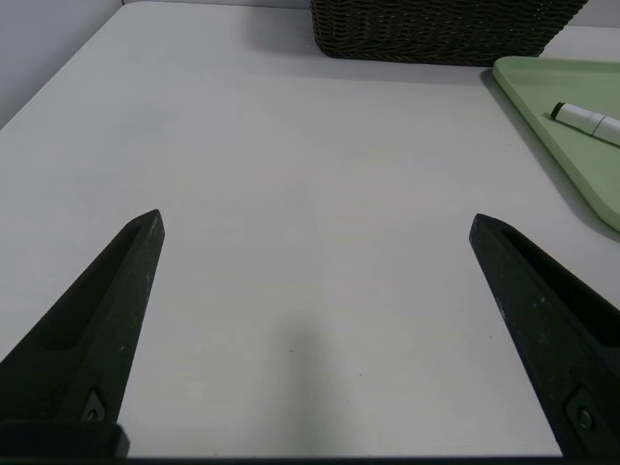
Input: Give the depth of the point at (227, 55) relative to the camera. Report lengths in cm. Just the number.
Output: 43.0
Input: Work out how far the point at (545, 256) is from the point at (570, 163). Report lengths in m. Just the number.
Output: 0.252
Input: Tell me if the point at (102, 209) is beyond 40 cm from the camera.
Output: Nope.
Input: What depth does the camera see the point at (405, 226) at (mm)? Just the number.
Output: 261
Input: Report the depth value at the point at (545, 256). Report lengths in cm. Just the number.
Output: 10.0
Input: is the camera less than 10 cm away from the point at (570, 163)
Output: Nope.
